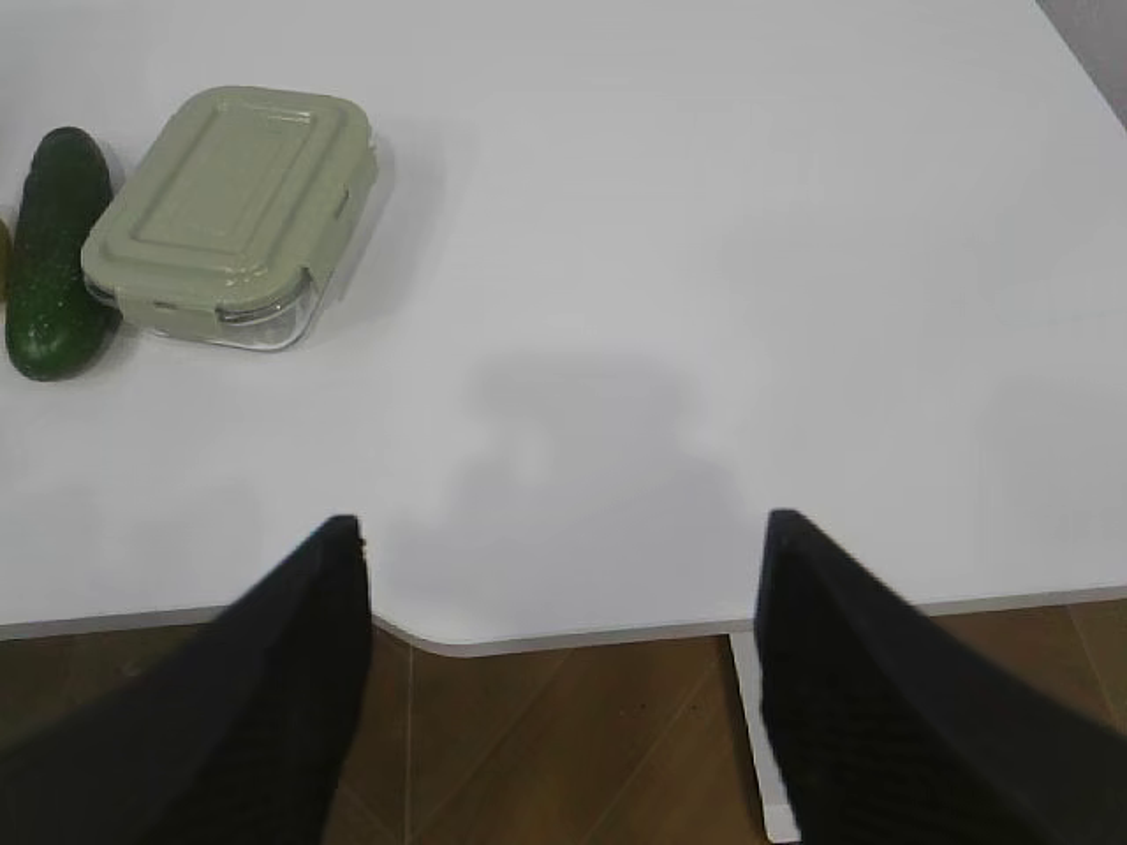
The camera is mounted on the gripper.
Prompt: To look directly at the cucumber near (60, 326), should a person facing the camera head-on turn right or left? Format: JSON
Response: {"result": "right"}

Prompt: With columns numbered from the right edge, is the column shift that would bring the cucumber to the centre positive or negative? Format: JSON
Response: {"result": "negative"}

